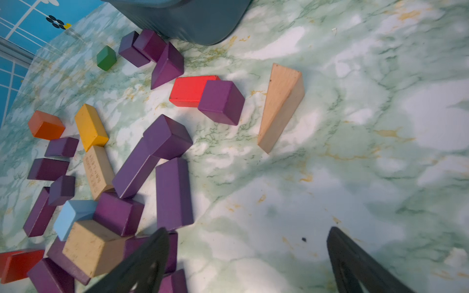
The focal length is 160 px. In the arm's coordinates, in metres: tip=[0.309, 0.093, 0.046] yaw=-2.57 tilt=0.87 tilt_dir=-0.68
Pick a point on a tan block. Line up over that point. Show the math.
Tan block: pixel (98, 169)
Spot straight below the gripper: (261, 229)
Gap right in the image ~ -0.202 m
Gap up in the image ~ 0.055 m
Image right, in the arm's axes = (cos(yaw), sin(yaw)) = (cos(-2.57), sin(-2.57)) = (-0.841, -0.541)
Image up, in the arm's axes = (-sin(yaw), cos(yaw)) = (0.541, -0.841)
Move = gap right * image right + gap up * image up = -0.202 * (-0.841, -0.541) + 0.055 * (0.541, -0.841) = (0.200, 0.063) m
New position = tip + move = (0.309, 0.093) + (0.200, 0.063) = (0.509, 0.156) m
Distance to move = sqrt(0.200**2 + 0.063**2) = 0.210 m
Lined up before the move (within 0.02 m)? 0.210 >= 0.02, so no
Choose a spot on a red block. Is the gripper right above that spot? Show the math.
Red block: pixel (188, 88)
Spot straight below the gripper: (261, 229)
Gap right in the image ~ -0.075 m
Gap up in the image ~ 0.131 m
Image right, in the arm's axes = (cos(yaw), sin(yaw)) = (cos(-2.57), sin(-2.57)) = (-0.841, -0.541)
Image up, in the arm's axes = (-sin(yaw), cos(yaw)) = (0.541, -0.841)
Move = gap right * image right + gap up * image up = -0.075 * (-0.841, -0.541) + 0.131 * (0.541, -0.841) = (0.134, -0.070) m
New position = tip + move = (0.309, 0.093) + (0.134, -0.070) = (0.443, 0.023) m
Distance to move = sqrt(0.134**2 + (-0.070)**2) = 0.151 m
Lined up (within 0.02 m)? 0.151 >= 0.02, so no
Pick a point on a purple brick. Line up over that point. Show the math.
Purple brick: pixel (222, 100)
Spot straight below the gripper: (261, 229)
Gap right in the image ~ -0.023 m
Gap up in the image ~ 0.096 m
Image right, in the arm's axes = (cos(yaw), sin(yaw)) = (cos(-2.57), sin(-2.57)) = (-0.841, -0.541)
Image up, in the arm's axes = (-sin(yaw), cos(yaw)) = (0.541, -0.841)
Move = gap right * image right + gap up * image up = -0.023 * (-0.841, -0.541) + 0.096 * (0.541, -0.841) = (0.071, -0.068) m
New position = tip + move = (0.309, 0.093) + (0.071, -0.068) = (0.380, 0.025) m
Distance to move = sqrt(0.071**2 + (-0.068)**2) = 0.098 m
Lined up before the move (within 0.02 m)? 0.098 >= 0.02, so no
